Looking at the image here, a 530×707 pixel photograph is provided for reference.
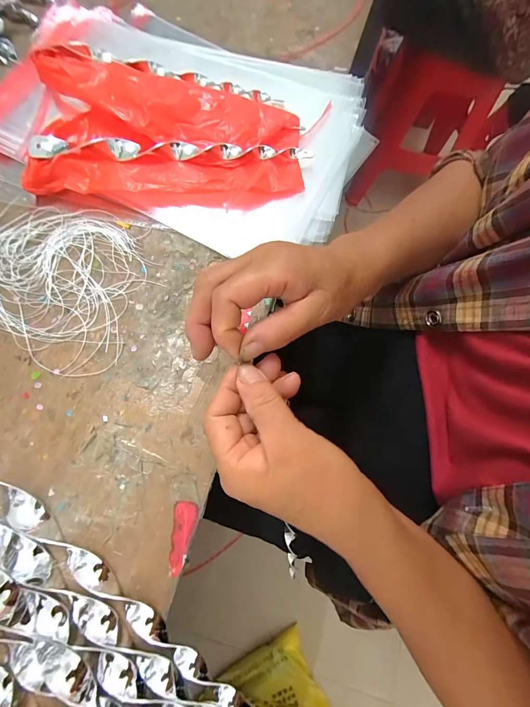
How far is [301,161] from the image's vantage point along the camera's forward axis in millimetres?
337

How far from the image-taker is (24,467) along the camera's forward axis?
0.801 feet

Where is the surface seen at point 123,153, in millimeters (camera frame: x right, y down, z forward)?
(-153, -217, 333)

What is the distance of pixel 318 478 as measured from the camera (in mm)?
170

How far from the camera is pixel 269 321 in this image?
0.623 ft

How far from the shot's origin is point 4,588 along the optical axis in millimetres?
194

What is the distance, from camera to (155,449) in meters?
0.251

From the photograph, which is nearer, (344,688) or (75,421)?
(75,421)

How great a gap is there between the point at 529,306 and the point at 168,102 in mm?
387

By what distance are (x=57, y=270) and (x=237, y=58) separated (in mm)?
363

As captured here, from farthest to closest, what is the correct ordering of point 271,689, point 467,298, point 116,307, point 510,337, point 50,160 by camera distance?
point 271,689
point 50,160
point 116,307
point 467,298
point 510,337

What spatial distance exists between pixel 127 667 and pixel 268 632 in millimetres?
872

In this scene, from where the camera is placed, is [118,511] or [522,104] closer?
[118,511]

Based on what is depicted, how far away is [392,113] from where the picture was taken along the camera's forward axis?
3.344ft

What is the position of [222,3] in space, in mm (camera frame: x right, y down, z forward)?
(-62, -513, 450)

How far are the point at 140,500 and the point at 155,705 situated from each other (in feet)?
0.389

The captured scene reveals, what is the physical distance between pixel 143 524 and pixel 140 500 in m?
0.017

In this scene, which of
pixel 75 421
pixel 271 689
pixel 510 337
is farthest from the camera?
pixel 271 689

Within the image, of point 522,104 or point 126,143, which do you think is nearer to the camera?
point 126,143

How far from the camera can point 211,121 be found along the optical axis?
0.336m

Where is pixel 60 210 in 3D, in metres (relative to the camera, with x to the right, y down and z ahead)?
(-0.212, -0.148, 0.318)

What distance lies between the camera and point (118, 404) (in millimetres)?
261

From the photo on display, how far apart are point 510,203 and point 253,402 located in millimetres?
206
